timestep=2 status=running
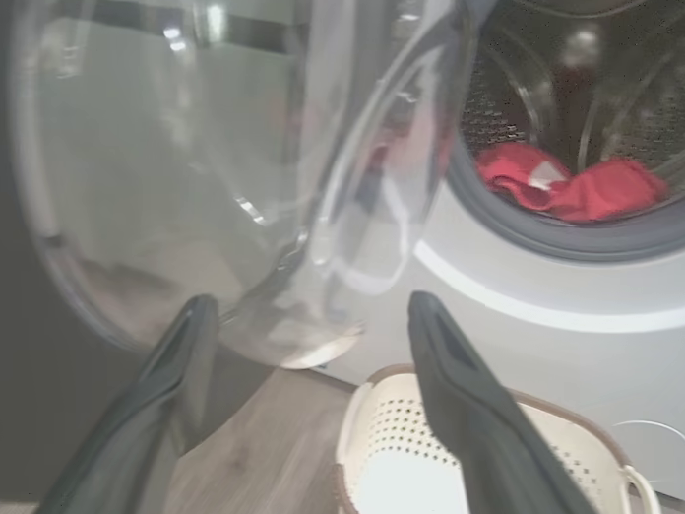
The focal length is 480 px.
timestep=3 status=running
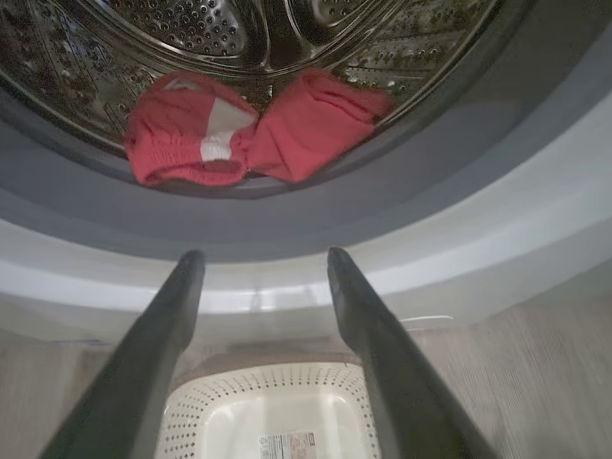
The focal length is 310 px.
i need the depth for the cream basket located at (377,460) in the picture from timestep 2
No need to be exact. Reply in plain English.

The cream basket located at (377,460) in the picture from timestep 2 sits about 26 inches away.

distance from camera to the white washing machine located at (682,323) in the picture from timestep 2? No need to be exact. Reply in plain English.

Around 21 inches.

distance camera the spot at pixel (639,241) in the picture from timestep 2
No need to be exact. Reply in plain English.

Roughly 21 inches from the viewpoint.

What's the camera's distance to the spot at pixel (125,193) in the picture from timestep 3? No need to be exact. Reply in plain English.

Estimated at 10 inches.

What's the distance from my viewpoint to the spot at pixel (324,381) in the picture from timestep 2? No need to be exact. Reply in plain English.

It's about 31 inches away.

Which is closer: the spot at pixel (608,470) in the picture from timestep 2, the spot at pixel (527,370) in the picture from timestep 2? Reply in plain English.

It looks like the spot at pixel (608,470) in the picture from timestep 2 is nearer.

